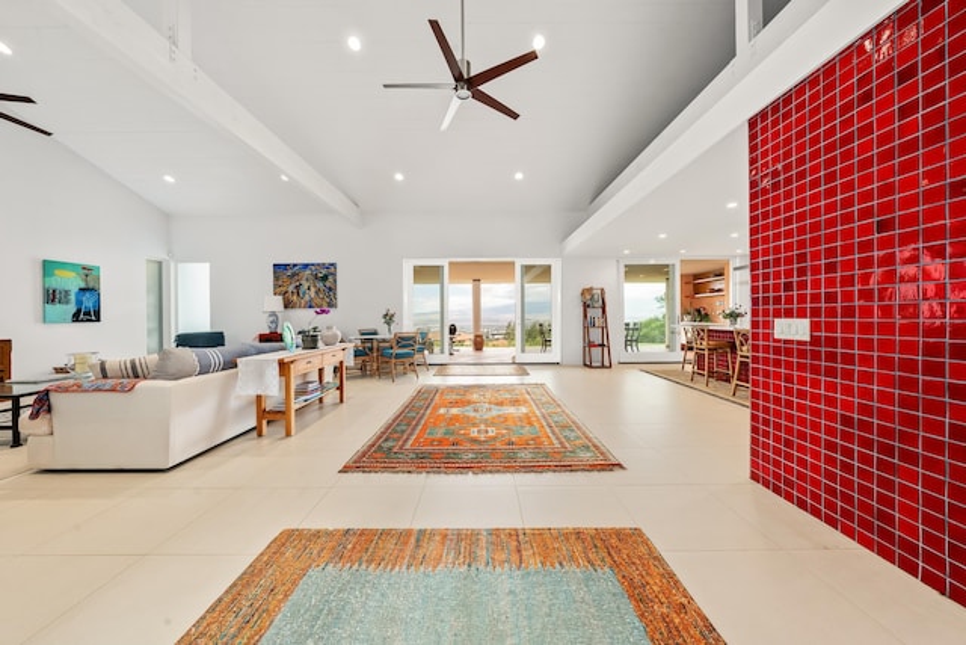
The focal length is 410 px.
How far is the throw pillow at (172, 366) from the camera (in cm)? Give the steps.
Edges: (153, 366), (198, 366)
Physical size ≈ 32.7 cm
Apparent size = 198 - 153 = 45 px
Depth = focal length · physical size / apparent size = 410 · 32.7 / 45 = 297.9 cm
